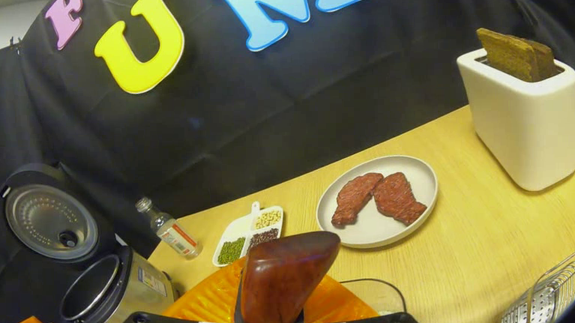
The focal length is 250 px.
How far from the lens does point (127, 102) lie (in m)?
0.586

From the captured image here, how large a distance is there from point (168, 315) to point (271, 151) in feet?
1.882

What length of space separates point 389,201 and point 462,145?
20.7 cm

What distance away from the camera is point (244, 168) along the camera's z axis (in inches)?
26.19

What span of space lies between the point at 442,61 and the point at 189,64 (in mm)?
664

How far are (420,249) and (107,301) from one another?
0.421 m

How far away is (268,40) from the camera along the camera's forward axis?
0.503 meters

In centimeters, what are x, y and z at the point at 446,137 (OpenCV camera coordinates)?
(33.3, -5.5, 42.1)

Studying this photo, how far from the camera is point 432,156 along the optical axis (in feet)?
1.317

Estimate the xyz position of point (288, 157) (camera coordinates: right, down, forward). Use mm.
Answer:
(2, -11, 640)

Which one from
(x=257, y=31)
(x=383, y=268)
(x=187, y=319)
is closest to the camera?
(x=187, y=319)

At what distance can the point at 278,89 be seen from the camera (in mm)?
558

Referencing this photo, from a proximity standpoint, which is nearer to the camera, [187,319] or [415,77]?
[187,319]

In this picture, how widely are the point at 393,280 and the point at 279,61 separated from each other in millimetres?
540

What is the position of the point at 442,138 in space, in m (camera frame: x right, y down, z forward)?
(0.326, -0.053, 0.426)

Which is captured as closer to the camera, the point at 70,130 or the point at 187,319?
the point at 187,319

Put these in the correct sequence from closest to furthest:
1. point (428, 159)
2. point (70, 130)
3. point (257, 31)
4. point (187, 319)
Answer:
1. point (187, 319)
2. point (428, 159)
3. point (257, 31)
4. point (70, 130)

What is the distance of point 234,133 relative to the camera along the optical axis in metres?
0.619

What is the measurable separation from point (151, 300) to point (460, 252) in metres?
0.423

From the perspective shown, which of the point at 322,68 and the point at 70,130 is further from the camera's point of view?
the point at 70,130

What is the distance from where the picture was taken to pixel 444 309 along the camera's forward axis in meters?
0.162

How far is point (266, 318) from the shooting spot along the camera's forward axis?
0.227 feet

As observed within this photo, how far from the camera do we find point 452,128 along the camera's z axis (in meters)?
0.433
